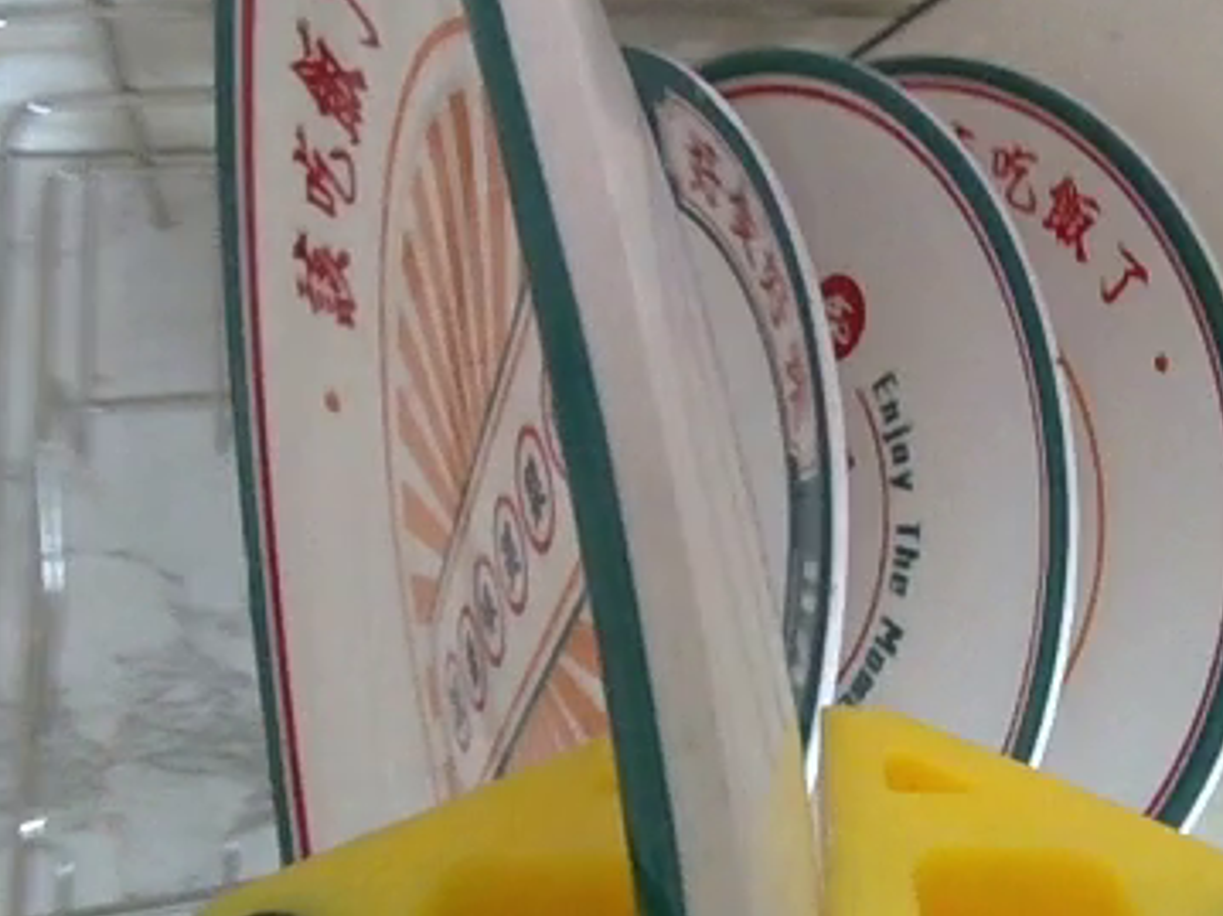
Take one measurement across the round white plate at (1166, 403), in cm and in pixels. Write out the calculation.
True span: about 12.6 cm
Edge pixels: (1034, 82), (1205, 797)
Apparent span = sqrt((1205 - 1034)^2 + (797 - 82)^2) = 735 px
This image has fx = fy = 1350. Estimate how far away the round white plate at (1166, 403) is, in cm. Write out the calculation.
Distance = focal length * true span / apparent span = 1350 * 12.6 / 735 = 23.1 cm
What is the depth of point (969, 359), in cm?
22.1
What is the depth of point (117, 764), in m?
0.302
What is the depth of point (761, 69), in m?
0.263
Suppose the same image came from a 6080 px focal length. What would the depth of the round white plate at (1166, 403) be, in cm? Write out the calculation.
Distance = focal length * true span / apparent span = 6080 * 12.6 / 735 = 104.2 cm
